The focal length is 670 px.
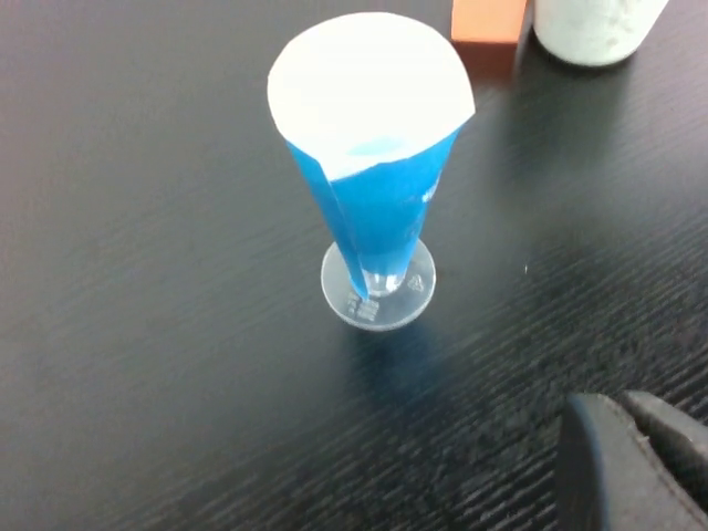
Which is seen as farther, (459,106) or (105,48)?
(105,48)

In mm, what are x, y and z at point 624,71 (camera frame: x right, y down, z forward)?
(142, -107, 361)

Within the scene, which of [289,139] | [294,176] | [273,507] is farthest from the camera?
[294,176]

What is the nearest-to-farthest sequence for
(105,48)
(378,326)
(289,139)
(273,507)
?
(289,139) → (273,507) → (378,326) → (105,48)

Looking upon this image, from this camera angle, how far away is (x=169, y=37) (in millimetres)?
393

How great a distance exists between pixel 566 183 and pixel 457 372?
11.3 centimetres

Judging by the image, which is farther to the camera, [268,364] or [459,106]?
[268,364]

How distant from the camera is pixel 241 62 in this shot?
381 millimetres

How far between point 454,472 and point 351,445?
0.042m

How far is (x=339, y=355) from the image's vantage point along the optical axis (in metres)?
0.294

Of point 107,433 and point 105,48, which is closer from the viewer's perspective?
point 107,433

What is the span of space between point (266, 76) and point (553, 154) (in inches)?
6.33

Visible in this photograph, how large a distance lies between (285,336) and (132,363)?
0.224 feet

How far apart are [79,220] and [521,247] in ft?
0.708

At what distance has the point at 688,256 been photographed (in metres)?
0.307

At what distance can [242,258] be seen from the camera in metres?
0.320

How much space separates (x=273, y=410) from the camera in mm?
284

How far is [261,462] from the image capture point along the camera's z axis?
10.79 inches

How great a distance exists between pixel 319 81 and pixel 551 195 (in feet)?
0.519

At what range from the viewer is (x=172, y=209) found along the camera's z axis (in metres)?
0.336

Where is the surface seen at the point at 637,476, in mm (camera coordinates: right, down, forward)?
(36, 26, 86)

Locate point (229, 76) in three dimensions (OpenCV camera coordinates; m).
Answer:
(-0.070, -0.109, 0.376)

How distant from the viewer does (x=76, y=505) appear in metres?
0.270
